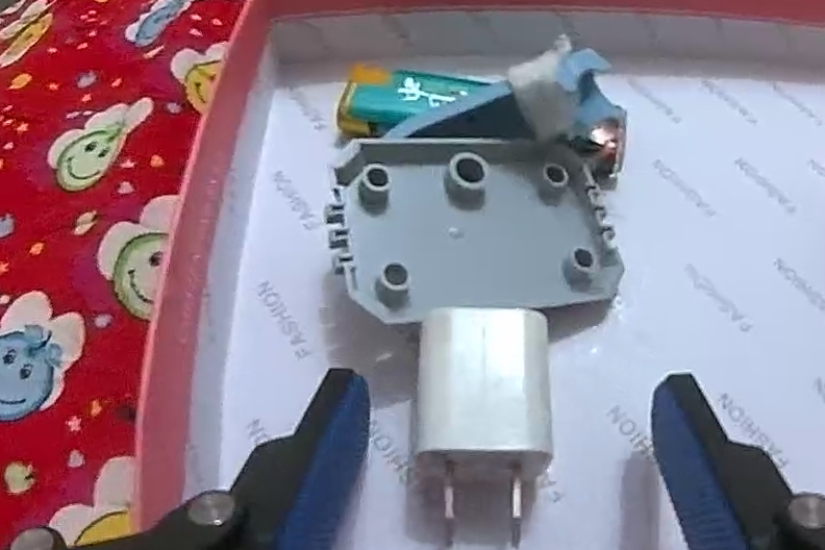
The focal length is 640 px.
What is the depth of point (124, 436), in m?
0.123
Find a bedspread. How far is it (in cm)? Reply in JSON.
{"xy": [43, 170], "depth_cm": 16.4}
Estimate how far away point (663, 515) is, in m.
0.123
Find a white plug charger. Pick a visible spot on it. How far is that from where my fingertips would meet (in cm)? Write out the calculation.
Where the fingertips would meet: pixel (504, 387), depth ≈ 13.1 cm
White plug charger: pixel (482, 363), depth ≈ 11.5 cm
Forward = object depth − fingertip depth = 11.5 − 13.1 = -1.6 cm
Right of the fingertips ≈ -0.4 cm
Down from the fingertips ≈ -0.9 cm
Distance = √(forward² + right² + down²) = √((-1.6)² + (-0.4)² + (-0.9)²) = 1.9 cm
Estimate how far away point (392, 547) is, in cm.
11.6
